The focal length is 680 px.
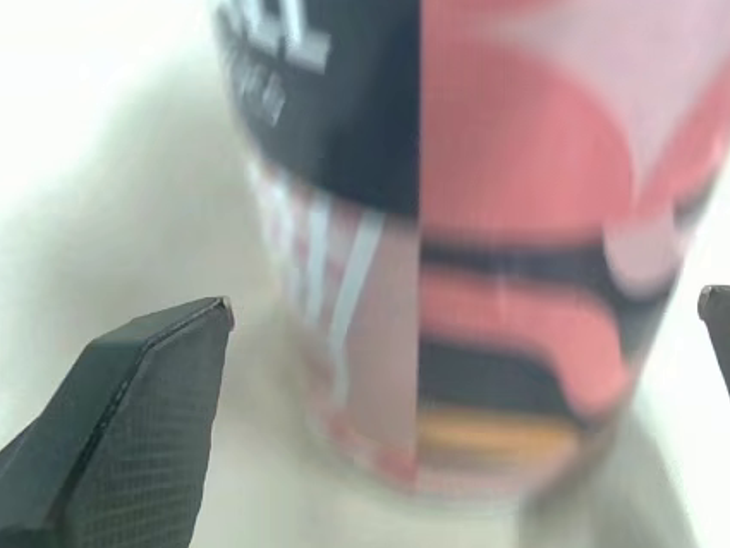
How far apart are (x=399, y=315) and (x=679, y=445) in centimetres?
6.6

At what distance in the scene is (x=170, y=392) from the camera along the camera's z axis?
7.8 cm

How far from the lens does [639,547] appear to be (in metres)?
0.103

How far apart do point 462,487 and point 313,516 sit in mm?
26

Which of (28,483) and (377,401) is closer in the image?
(28,483)

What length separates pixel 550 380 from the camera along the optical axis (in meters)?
0.088

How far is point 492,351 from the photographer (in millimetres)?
81

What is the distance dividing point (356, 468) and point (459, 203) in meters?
0.066

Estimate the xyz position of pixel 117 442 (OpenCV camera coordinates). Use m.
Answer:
(-0.024, 0.016, 0.066)

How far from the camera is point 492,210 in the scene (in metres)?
0.068

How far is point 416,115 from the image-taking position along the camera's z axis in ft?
0.207

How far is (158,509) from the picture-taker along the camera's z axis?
0.073 metres

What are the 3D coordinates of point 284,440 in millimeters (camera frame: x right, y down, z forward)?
(-15, 31, 124)

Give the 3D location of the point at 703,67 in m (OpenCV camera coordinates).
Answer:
(0.032, -0.020, 0.062)

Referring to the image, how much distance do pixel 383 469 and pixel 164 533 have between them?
0.046 metres

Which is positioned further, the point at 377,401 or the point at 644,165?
the point at 377,401

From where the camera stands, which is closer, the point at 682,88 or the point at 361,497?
the point at 682,88

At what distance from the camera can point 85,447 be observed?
0.063 meters

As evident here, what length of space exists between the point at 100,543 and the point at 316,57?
5.0cm

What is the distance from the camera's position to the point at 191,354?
0.280 feet
